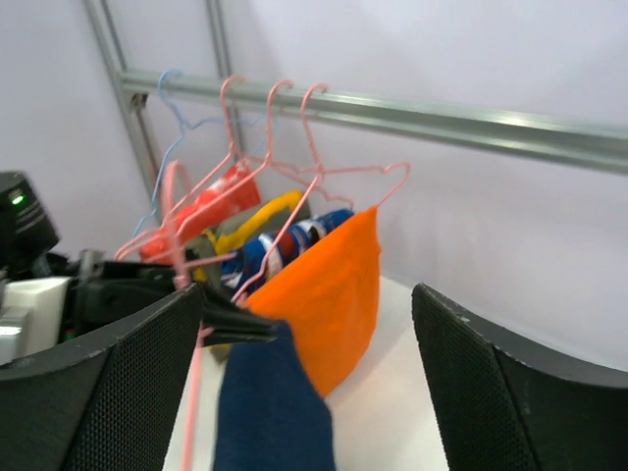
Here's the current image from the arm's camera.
Along where the gripper points, the separation between its tips and the orange garment near [326, 293] is 8.4 inches.
The horizontal offset in the image from the tool tip to the orange garment near [326, 293] is 0.9 inches to the right.
